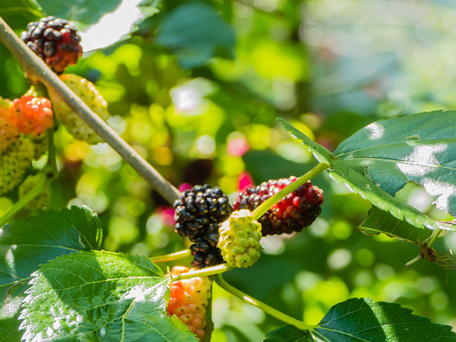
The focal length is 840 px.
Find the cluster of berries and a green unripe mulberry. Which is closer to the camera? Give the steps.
Cluster of berries: pixel (28, 117), depth ≈ 23.3 cm
Green unripe mulberry: pixel (240, 239), depth ≈ 20.0 cm
Depths: 20.0 < 23.3
Closer to the camera: green unripe mulberry
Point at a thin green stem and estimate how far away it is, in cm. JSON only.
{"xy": [261, 305], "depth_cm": 21.2}
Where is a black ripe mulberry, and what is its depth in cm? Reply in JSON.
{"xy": [285, 208], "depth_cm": 21.6}
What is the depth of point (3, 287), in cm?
21.6
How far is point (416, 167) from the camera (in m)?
0.196
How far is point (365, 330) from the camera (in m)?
0.213
